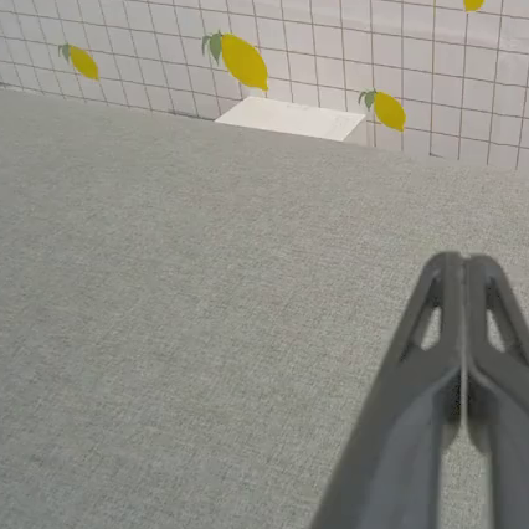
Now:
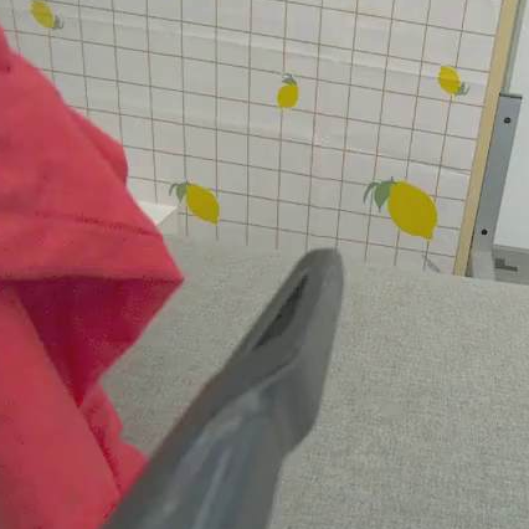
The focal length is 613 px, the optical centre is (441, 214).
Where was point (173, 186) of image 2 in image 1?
[362, 95]
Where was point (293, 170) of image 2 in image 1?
[477, 76]
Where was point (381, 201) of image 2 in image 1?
out of view
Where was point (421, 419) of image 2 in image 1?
out of view
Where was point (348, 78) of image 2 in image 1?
out of view
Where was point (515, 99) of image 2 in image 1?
out of view
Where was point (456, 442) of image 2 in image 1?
out of view
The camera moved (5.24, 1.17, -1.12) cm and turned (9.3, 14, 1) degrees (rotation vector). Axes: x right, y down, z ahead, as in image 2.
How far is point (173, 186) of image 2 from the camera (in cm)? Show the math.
Match in image 1: (362, 95)
Lens distortion: small
With the camera's turn undone = (362, 95) rotated by (-9.3, -14, -1) degrees = (203, 195)
Disparity in x = 203 - 173 = 30 px
Pixels from centre = 203 - 441 = -238 px
Depth = (focal length · move right - pixels from centre · move ahead) / disparity = (613 · 5.24 - (-238) · (-1.12)) / 30 = (3212.12 - 266.56) / 30 = 2945.56 / 30 = 98.2 cm
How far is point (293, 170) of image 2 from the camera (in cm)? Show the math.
Match in image 1: (477, 76)
Lens distortion: small
With the camera's turn undone = (477, 76) rotated by (-9.3, -14, -1) degrees = (325, 178)
Disparity in x = 325 - 293 = 32 px
Pixels from centre = 325 - 441 = -116 px
Depth = (focal length · move right - pixels from centre · move ahead) / disparity = (613 · 5.24 - (-116) · (-1.12)) / 32 = (3212.12 - 129.92) / 32 = 3082.2 / 32 = 96.3 cm
